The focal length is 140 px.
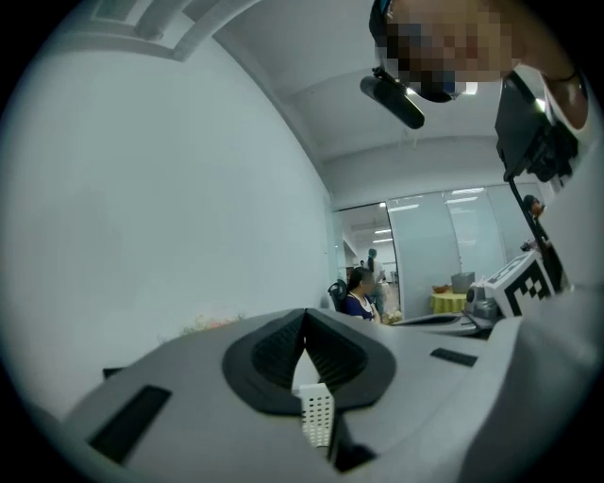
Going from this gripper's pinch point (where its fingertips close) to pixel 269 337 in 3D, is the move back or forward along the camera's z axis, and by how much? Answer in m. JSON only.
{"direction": "back", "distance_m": 0.043}

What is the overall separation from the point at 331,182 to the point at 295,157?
54.36 inches

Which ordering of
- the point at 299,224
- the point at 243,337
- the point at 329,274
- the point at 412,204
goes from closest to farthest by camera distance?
1. the point at 243,337
2. the point at 299,224
3. the point at 329,274
4. the point at 412,204

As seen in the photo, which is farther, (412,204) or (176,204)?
(412,204)

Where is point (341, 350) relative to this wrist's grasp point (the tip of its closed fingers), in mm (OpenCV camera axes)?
(13, 7, -44)

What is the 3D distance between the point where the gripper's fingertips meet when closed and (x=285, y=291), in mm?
668

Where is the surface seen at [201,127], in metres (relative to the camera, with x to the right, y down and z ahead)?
(-0.345, -0.388, 0.344)

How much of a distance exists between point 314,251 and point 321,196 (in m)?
0.81

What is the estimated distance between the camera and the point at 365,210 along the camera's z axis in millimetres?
2331

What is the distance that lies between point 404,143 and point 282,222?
2.68m

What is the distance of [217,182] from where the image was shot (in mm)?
418

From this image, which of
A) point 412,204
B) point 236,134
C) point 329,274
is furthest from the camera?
point 412,204

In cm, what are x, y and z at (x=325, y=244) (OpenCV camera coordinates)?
(24.9, 3.6, 158.1)

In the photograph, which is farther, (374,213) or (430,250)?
(374,213)

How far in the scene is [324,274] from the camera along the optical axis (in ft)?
4.59

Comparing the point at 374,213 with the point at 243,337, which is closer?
the point at 243,337

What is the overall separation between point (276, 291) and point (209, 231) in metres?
0.42

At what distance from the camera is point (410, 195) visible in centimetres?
189.5

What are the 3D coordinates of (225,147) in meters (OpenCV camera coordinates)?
(-0.297, -0.360, 0.445)

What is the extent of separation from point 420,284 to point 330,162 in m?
2.51

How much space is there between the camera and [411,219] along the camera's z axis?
6.170ft

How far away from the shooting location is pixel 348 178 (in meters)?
2.23

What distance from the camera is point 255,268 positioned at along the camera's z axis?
55.2cm

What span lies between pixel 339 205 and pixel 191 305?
231.9 centimetres

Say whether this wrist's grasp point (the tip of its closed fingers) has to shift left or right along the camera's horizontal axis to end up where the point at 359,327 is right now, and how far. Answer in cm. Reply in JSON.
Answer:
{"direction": "right", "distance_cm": 2.6}

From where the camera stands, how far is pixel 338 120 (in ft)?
5.15

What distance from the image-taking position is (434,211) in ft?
5.68
